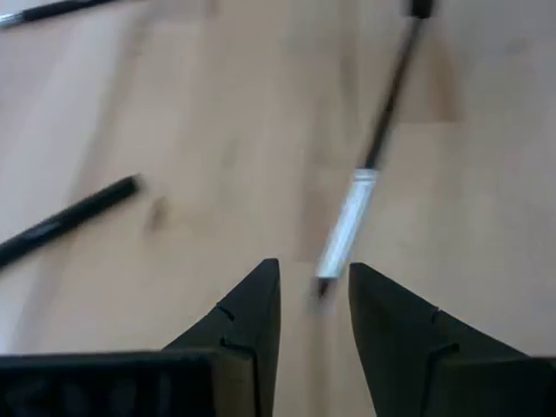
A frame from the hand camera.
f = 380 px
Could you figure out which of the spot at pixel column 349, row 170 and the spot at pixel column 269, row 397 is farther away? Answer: spot at pixel column 349, row 170
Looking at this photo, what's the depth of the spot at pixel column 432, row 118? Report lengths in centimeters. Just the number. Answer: 16.0
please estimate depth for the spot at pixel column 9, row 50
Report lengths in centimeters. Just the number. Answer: 24.2
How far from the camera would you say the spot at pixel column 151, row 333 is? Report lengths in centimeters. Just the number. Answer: 13.6
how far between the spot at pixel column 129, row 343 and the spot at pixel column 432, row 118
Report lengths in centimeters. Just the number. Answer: 15.1
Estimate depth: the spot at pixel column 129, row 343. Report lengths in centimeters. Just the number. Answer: 13.6
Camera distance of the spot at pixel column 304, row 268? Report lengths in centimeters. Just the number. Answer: 13.8
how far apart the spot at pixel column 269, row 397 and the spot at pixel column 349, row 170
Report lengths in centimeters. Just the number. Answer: 9.6
